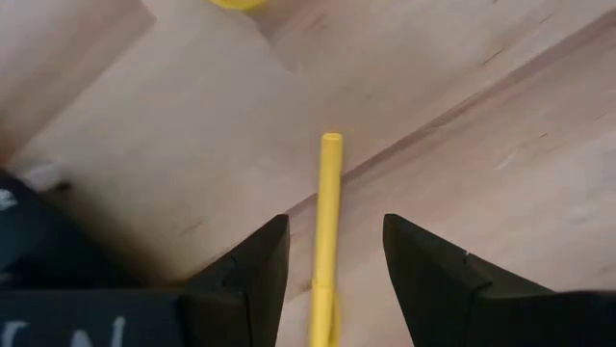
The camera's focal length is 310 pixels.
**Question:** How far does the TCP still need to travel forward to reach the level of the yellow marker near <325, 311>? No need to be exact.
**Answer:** The yellow marker near <325, 311>: 4 cm.

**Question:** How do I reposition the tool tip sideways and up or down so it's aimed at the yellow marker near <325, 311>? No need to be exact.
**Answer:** Translate 0 cm left and 7 cm down.

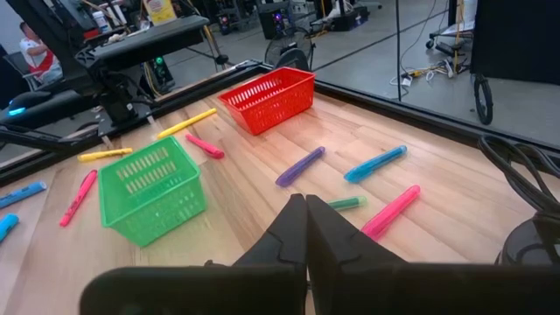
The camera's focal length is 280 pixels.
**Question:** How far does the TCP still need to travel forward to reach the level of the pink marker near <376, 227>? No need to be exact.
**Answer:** The pink marker near <376, 227>: 13 cm.

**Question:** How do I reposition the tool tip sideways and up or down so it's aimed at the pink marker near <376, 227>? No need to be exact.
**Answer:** Translate 8 cm right and 9 cm down.

